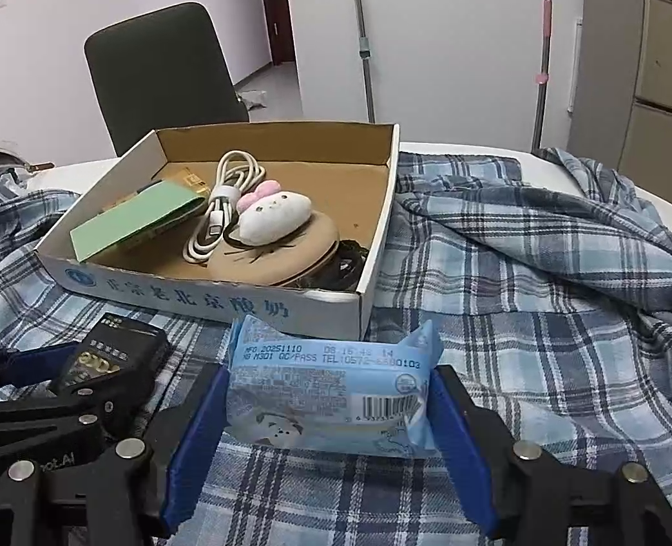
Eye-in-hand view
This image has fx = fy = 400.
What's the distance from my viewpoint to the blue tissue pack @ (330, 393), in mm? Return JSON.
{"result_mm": 108}
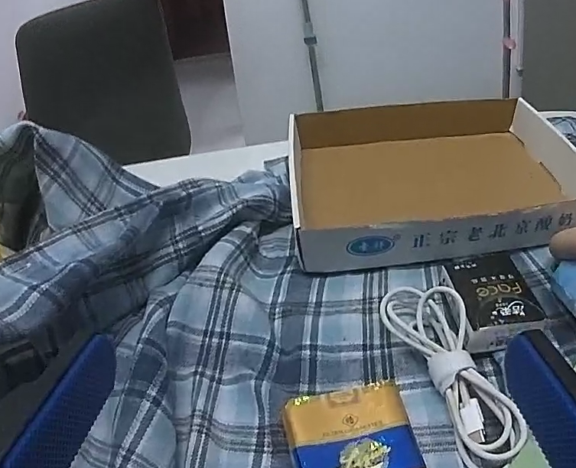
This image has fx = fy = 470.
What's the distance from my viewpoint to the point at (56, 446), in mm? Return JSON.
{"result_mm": 81}
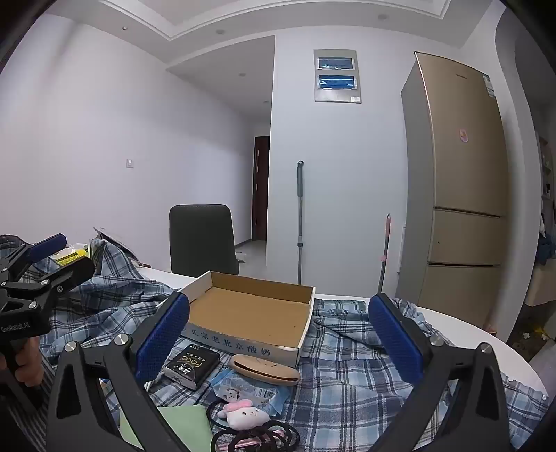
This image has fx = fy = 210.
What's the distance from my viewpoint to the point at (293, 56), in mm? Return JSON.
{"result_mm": 1250}
